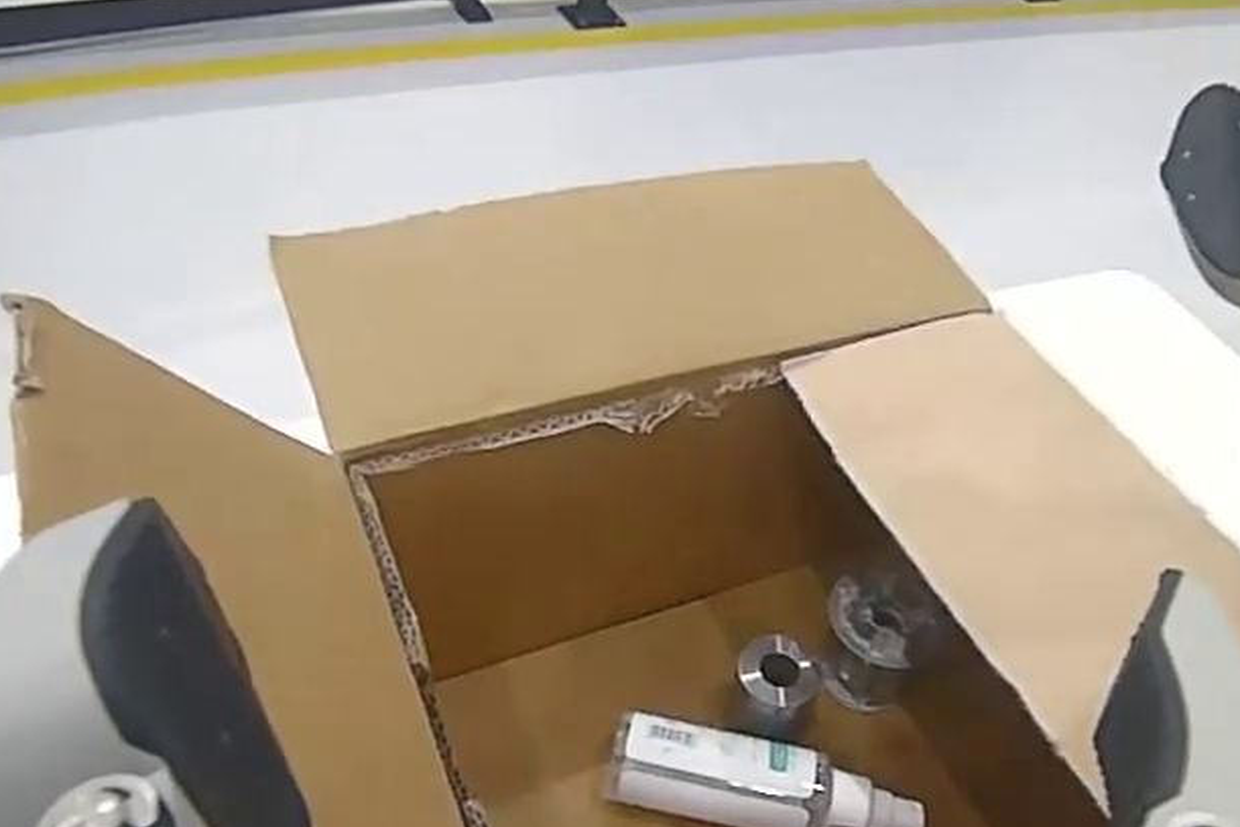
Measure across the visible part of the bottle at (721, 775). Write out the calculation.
True size ≈ 14.0 cm
Edges: (610, 752), (924, 819)
Apparent size = √((924 - 610)² + (819 - 752)²) = 321 px
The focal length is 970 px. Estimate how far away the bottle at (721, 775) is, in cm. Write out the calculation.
Depth = focal length × true size / apparent size = 970 × 14.0 / 321 = 42.3 cm
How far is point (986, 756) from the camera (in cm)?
43.7
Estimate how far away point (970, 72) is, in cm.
248.9
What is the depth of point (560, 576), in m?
0.45
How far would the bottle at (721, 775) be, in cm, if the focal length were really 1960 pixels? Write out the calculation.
Depth = focal length × true size / apparent size = 1960 × 14.0 / 321 = 85.5 cm
